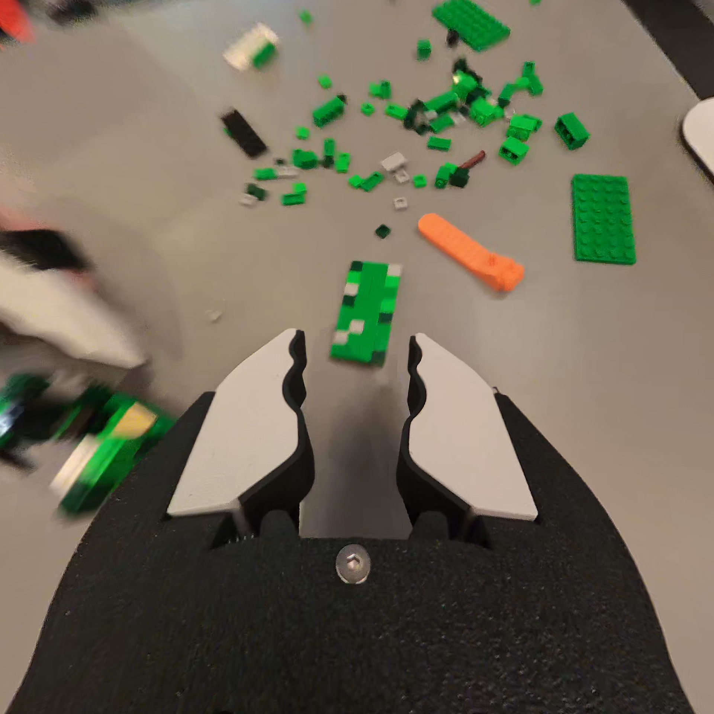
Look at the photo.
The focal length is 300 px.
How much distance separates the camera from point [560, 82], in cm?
22.7 cm

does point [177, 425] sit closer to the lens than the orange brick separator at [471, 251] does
yes

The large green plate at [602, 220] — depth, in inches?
7.4 in

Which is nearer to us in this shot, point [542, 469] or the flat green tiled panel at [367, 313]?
point [542, 469]

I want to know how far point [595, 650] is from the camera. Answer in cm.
4.1 cm

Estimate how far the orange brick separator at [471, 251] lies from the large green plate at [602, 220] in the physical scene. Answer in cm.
8.6 cm

